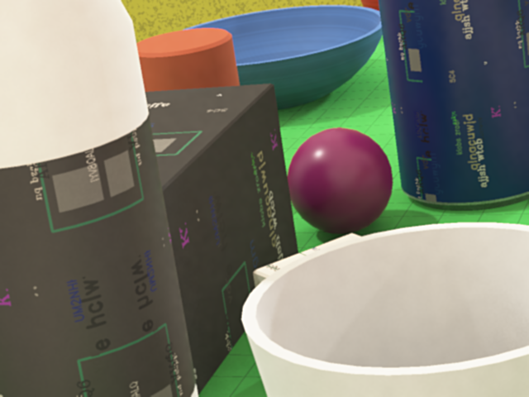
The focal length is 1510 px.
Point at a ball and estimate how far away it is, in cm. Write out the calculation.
Location: (340, 180)
Edges: (289, 188), (392, 173)
Size in the image = √((392 - 289)² + (188 - 173)²) = 104 px
Real size ≈ 4.1 cm
Distance from the camera = focal length · real size / size in the image = 1510 · 4.1 / 104 = 59.5 cm
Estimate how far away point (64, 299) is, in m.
0.364
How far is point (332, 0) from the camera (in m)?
4.123
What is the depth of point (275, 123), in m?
0.573
